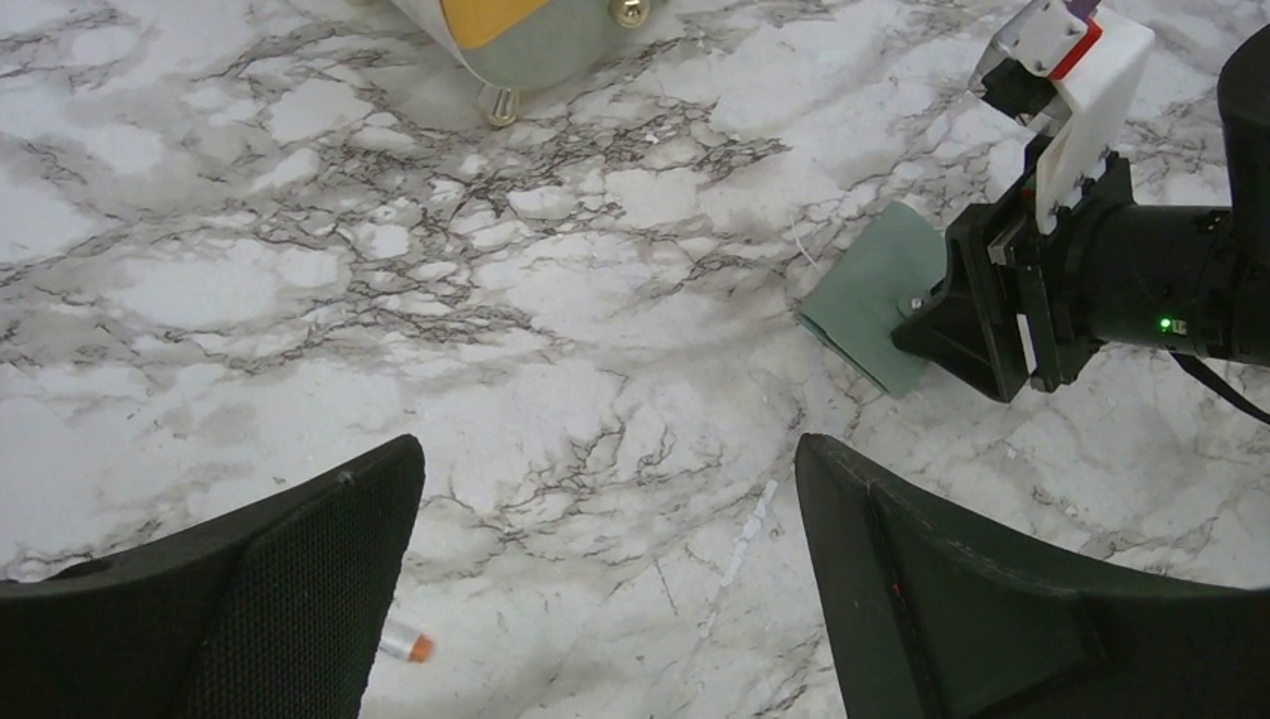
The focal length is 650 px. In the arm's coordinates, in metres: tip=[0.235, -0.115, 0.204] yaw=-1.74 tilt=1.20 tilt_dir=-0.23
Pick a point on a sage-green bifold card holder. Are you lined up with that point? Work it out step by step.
Sage-green bifold card holder: pixel (888, 270)
Spot straight below the gripper: (571, 523)
Error right in the image ≈ 0.188 m
Error up in the image ≈ 0.151 m
Image right, in the arm's axes = (cos(yaw), sin(yaw)) = (cos(-1.74), sin(-1.74)) = (-0.168, -0.986)
Image up, in the arm's axes = (-sin(yaw), cos(yaw)) = (0.986, -0.168)
Move = error right × image right + error up × image up = 0.188 × (-0.168, -0.986) + 0.151 × (0.986, -0.168) = (0.117, -0.211) m
Target = tip + move = (0.235, -0.115) + (0.117, -0.211) = (0.352, -0.326) m
Length of the move = √(0.117² + (-0.211)²) = 0.241 m
Lined up (within 0.02 m)? 0.241 ≥ 0.02, so no
